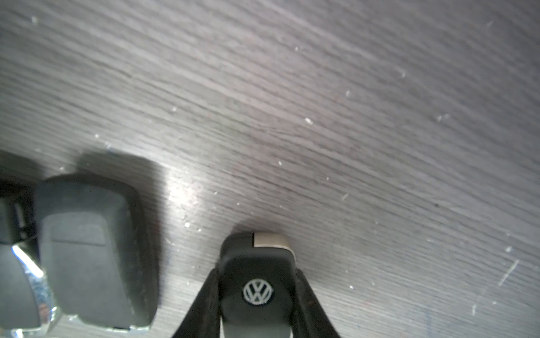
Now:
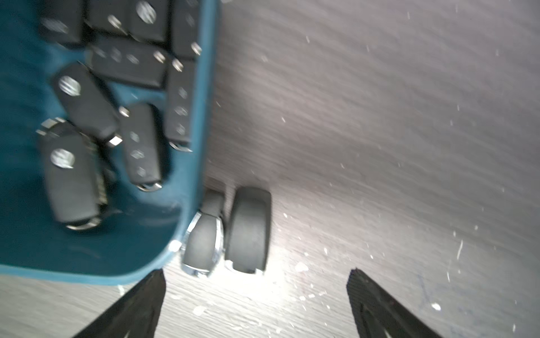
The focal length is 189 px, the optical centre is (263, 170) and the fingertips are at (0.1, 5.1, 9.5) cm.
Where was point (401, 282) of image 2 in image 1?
[395, 318]
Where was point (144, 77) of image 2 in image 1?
out of view
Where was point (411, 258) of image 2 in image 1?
[420, 287]
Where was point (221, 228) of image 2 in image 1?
[31, 257]
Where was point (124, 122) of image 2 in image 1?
out of view
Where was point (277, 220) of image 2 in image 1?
[173, 234]
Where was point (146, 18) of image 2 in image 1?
out of view
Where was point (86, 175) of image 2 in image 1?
out of view
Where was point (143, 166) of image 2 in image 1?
out of view
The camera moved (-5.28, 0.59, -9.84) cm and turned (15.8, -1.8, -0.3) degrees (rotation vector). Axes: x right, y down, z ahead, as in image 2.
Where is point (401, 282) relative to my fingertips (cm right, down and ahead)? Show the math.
Match in image 1: (395, 318)
Lens distortion: small
With the camera's turn undone = (395, 318) rotated by (-15.8, 1.8, 0.3) degrees = (451, 437)
Disparity in y = 437 - 282 = 155 px
Pixels from centre = 437 - 170 = 267 px
Depth = (focal length × move down - pixels from centre × move ahead) / disparity = (189 × 0.59 - 267 × (-9.84)) / 155 = (111.51 - (-2627.28)) / 155 = 2738.79 / 155 = 17.7 cm
Right of the camera ≈ 13.0 cm
Down from the camera ≈ 9.8 cm
From the fingertips = (right, down, depth) - fingertips = (13.0, 9.8, 17.7) - (0.1, 5.1, 9.5) = (12.9, 4.7, 8.2) cm
Would the fingertips close on that exact spot? no
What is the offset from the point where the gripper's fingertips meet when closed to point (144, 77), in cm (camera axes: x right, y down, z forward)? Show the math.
Match in image 1: out of view, so can't triangulate
Depth by eye ≈ 15.0 cm
Right of the camera ≈ -9.4 cm
Down from the camera ≈ -6.9 cm
From the fingertips = (right, down, depth) - fingertips = (-9.4, -6.9, 15.0) - (0.1, 5.1, 9.5) = (-9.5, -12.0, 5.5) cm
Would the fingertips close on that exact spot? no
